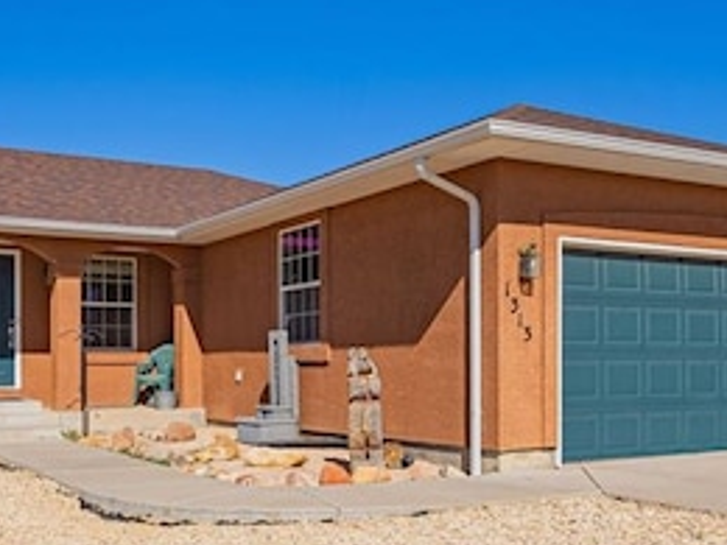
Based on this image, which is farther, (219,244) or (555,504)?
(219,244)

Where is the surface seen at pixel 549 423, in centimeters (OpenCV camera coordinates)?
(185, 154, 957)

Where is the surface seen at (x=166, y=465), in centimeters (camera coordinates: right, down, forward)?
(-212, 207, 968)

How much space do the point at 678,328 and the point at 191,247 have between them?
782cm

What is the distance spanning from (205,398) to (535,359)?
6924 millimetres

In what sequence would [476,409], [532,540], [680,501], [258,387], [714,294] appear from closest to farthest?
[532,540]
[680,501]
[476,409]
[714,294]
[258,387]

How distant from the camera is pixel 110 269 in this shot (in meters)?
15.0

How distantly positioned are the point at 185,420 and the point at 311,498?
7.72m

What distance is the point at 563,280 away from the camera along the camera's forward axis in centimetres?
986

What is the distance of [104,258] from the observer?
14.8 meters

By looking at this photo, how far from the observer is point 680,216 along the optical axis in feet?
35.3

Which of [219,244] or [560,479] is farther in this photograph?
[219,244]

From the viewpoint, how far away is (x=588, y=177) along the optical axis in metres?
10.1

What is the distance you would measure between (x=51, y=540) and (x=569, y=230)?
6.01 metres

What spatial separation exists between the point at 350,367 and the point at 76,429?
529 cm

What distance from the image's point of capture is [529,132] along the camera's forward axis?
8.69 m

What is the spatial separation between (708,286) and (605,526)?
502 centimetres

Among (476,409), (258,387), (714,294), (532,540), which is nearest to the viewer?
(532,540)

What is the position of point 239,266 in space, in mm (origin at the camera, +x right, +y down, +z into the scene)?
(-1913, -68, 14158)

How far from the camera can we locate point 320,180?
35.8ft

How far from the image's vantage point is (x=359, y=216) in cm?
1146

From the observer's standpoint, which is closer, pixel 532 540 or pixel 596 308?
pixel 532 540

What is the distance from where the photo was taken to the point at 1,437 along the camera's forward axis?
12.2 metres
